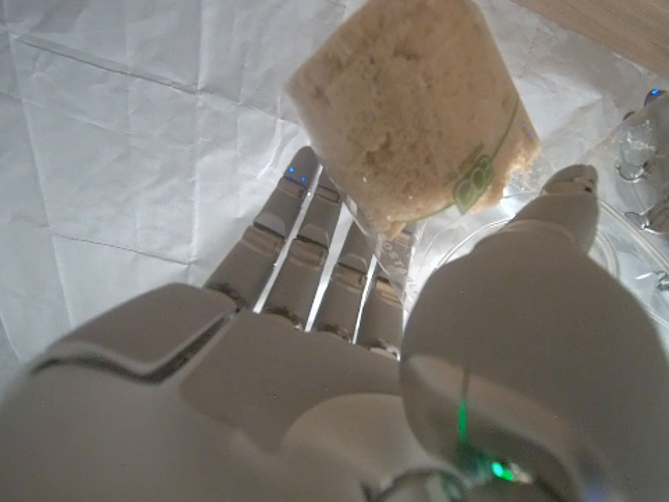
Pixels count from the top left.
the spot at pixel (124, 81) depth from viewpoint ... 51.9 cm.
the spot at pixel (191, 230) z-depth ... 63.3 cm.
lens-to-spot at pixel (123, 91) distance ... 52.6 cm.
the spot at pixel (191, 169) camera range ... 57.9 cm.
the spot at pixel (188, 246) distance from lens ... 64.7 cm.
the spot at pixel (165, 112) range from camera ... 53.9 cm.
